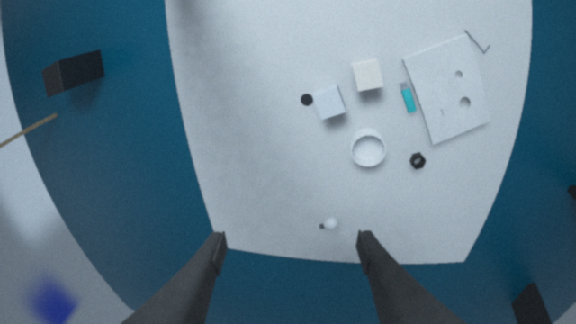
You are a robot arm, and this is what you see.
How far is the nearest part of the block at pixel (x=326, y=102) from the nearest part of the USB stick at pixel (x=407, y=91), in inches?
3.6

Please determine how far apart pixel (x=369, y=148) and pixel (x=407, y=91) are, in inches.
4.6

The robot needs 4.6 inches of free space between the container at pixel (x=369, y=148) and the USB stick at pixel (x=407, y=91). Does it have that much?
No

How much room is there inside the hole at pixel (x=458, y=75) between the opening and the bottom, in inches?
0.3

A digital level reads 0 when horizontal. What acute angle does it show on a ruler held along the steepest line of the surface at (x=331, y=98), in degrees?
0

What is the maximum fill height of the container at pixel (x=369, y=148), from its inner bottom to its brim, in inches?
0.8

